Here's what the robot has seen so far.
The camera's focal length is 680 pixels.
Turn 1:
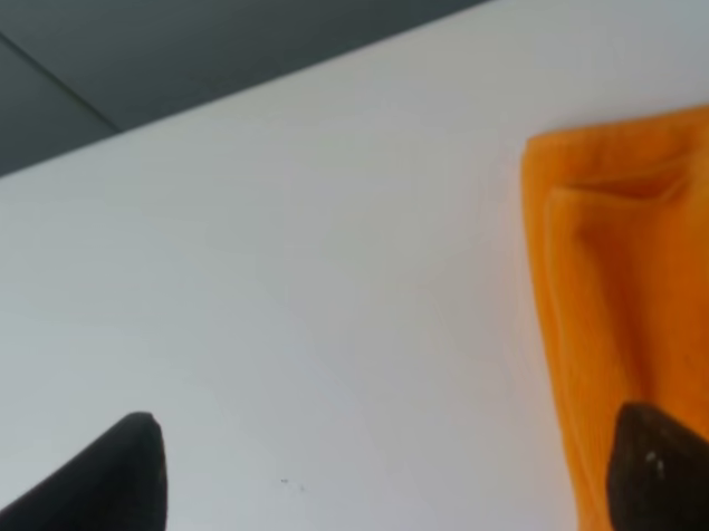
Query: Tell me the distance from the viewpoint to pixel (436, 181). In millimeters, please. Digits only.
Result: 316
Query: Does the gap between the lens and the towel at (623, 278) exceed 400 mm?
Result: no
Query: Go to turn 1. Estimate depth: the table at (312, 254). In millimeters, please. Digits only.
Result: 318
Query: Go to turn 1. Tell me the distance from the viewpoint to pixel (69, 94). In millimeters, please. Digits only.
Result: 495
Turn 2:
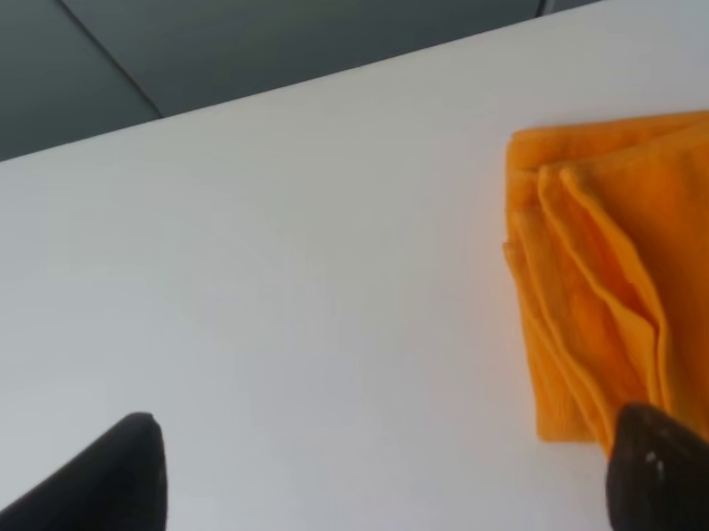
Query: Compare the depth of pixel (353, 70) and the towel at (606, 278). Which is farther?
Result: pixel (353, 70)
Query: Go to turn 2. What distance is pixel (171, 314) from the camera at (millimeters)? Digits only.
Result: 403
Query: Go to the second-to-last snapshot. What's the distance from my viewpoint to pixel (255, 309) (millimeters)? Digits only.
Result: 317
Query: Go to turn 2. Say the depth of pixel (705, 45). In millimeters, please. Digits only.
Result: 407
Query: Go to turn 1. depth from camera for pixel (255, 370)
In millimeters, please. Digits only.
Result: 313
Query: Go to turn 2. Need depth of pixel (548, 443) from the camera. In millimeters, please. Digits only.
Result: 375
